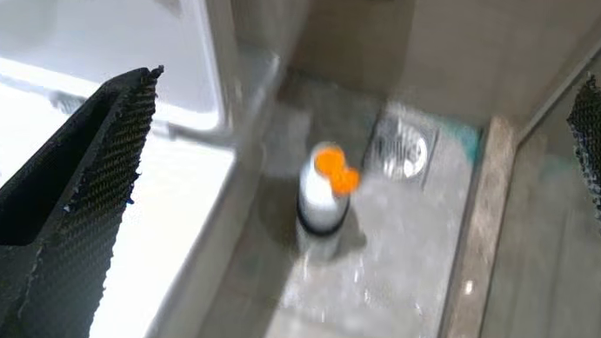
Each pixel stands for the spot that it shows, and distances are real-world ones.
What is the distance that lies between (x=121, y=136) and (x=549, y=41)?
651 mm

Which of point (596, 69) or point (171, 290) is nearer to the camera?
point (171, 290)

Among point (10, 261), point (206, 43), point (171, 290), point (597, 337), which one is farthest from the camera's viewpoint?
point (597, 337)

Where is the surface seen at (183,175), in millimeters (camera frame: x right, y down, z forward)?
(-84, 4, 412)

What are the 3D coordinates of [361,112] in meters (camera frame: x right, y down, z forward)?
(0.098, -0.091, 0.897)

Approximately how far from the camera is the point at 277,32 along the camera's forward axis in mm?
401

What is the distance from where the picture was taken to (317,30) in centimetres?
78.1

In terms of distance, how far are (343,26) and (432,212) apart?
30.2 centimetres

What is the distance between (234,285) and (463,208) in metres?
0.349

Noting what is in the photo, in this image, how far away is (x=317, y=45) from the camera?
2.667 feet

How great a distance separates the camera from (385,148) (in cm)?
87.2

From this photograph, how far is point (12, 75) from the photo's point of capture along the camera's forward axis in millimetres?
400

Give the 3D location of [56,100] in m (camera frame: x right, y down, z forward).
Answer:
(-0.179, -0.051, 0.412)

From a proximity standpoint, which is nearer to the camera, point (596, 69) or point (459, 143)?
point (596, 69)

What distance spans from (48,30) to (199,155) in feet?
0.440

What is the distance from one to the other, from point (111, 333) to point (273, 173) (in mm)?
502

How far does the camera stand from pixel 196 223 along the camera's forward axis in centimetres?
40.2

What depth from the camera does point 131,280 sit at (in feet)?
1.267

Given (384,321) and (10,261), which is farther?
(384,321)

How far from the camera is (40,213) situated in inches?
3.39

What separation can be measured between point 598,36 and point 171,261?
0.497m

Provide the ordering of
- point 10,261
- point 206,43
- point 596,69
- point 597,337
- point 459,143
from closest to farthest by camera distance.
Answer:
point 10,261, point 206,43, point 596,69, point 597,337, point 459,143

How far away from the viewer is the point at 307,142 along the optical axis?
0.878 m
